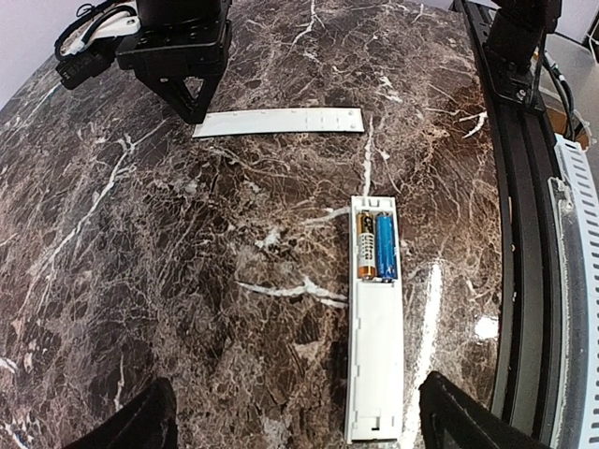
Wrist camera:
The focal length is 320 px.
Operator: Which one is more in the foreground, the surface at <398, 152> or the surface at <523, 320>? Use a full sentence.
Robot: Comparing the surface at <398, 152> and the surface at <523, 320>, the smaller distance from the camera belongs to the surface at <523, 320>.
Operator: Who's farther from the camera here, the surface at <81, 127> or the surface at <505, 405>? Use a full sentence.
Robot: Looking at the surface at <81, 127> and the surface at <505, 405>, the one further back is the surface at <81, 127>.
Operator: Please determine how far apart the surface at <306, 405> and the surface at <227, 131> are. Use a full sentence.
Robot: The distance of the surface at <306, 405> from the surface at <227, 131> is about 225 mm.
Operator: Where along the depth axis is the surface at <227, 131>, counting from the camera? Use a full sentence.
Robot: Relative to the camera, the surface at <227, 131> sits at a depth of 272 mm.
